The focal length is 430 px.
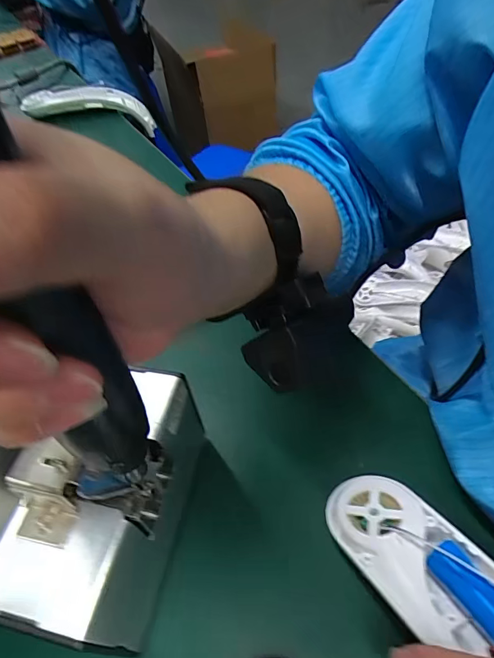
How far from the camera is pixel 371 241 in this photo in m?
0.276

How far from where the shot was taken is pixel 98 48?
119.1 cm

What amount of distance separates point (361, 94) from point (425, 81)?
0.038 meters

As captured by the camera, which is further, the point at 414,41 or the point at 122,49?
the point at 122,49

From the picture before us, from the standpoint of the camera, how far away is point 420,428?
296 millimetres

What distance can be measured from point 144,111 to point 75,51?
0.778 meters

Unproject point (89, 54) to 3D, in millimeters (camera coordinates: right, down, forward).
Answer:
(-447, -776, 1213)

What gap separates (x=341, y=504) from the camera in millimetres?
240

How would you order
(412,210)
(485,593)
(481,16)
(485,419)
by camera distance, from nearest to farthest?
(481,16), (485,593), (485,419), (412,210)

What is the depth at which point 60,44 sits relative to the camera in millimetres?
1234

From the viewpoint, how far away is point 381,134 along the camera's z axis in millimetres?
232

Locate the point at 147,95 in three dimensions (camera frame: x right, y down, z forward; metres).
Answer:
(-0.331, -0.780, 1.431)

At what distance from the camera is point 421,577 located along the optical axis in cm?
20.8

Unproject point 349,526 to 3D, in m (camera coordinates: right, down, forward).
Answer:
(0.055, 0.106, 0.229)

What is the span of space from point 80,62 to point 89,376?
4.738ft

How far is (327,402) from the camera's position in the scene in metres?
0.300

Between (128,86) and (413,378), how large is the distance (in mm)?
1318

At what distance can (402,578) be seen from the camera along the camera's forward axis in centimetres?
20.9

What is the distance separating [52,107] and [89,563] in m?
0.642

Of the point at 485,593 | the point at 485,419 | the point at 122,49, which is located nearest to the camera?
the point at 485,593

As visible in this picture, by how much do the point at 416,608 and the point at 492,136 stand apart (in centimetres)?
21.1

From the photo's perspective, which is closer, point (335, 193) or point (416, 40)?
point (416, 40)

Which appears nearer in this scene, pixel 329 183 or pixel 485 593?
pixel 485 593
